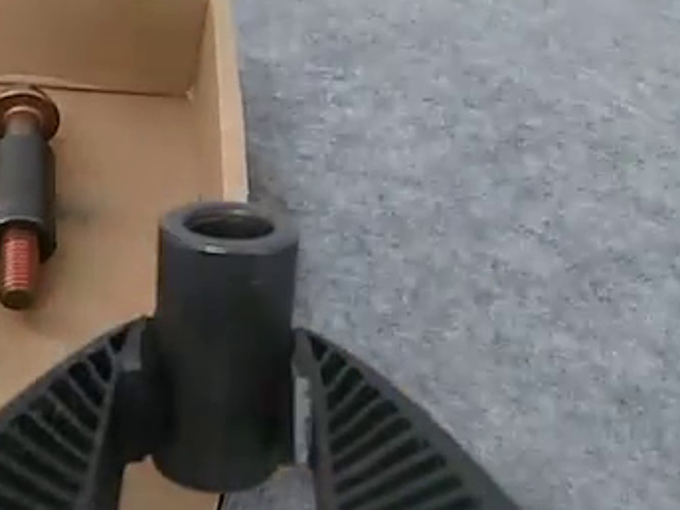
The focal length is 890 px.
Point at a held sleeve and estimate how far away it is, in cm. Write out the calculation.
Location: (222, 342)
Endpoints: (221, 491), (224, 202)
Apparent span = sqrt((224 - 221)^2 + (491 - 202)^2) = 289 px
Real span: about 3.9 cm
Depth = focal length * real span / apparent span = 890 * 3.9 / 289 = 12.0 cm
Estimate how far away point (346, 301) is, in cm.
28.4
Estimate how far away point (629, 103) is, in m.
0.38
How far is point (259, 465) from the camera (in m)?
0.12
